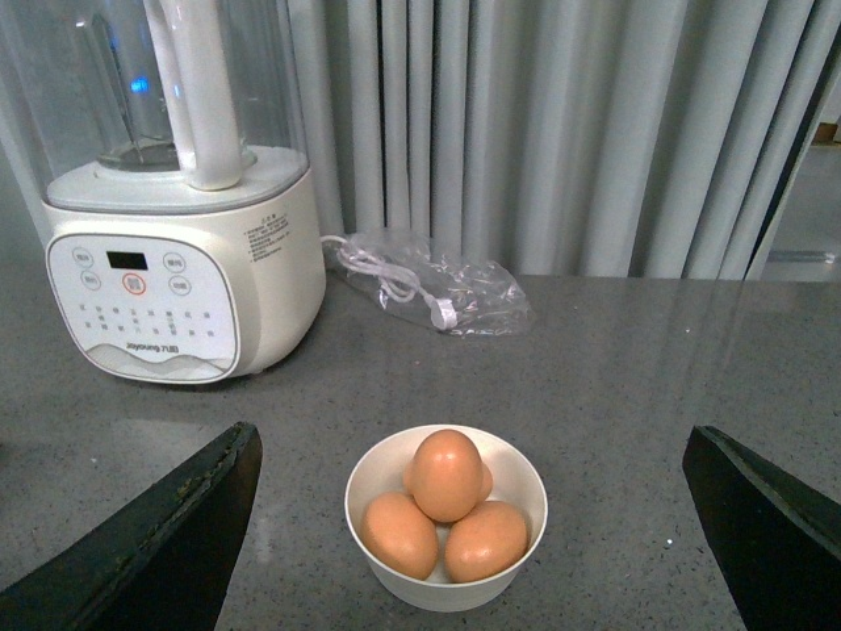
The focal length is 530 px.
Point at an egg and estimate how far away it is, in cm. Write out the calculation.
Position in the image: (447, 473)
Edges: (418, 505), (476, 447)
Size in the image = sqrt((476 - 418)^2 + (505 - 447)^2) = 82 px
Actual size ≈ 4.8 cm
Depth = focal length * actual size / size in the image = 530 * 4.8 / 82 = 31.0 cm
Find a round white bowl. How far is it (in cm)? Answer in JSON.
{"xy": [515, 466], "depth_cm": 33.6}
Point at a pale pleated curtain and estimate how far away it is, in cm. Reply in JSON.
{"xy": [591, 132], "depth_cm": 61.2}
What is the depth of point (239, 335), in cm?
41.6
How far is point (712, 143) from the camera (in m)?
0.580
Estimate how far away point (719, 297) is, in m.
0.625
